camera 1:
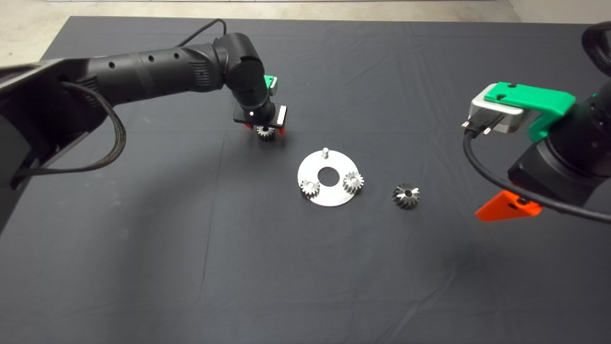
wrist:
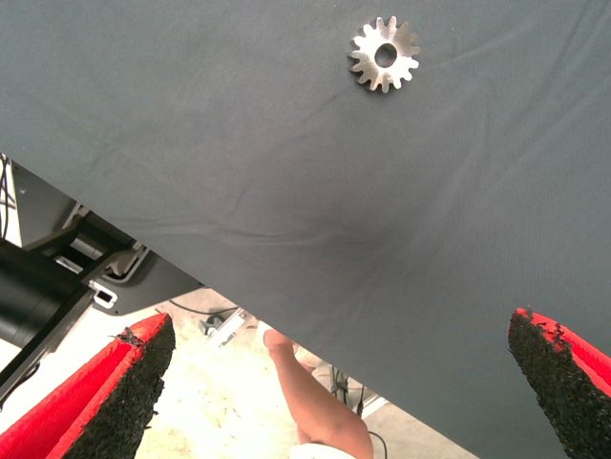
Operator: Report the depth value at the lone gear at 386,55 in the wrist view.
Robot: It's 27.0cm away.
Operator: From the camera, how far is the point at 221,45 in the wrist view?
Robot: 27.5cm from the camera.
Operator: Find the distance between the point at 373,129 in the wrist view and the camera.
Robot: Its depth is about 30.6cm.
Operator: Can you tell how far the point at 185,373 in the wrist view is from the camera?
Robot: Roughly 143.1cm from the viewpoint.
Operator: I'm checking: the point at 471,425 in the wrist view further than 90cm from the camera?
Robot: nope
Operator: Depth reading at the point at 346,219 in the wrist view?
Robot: About 33.8cm from the camera.
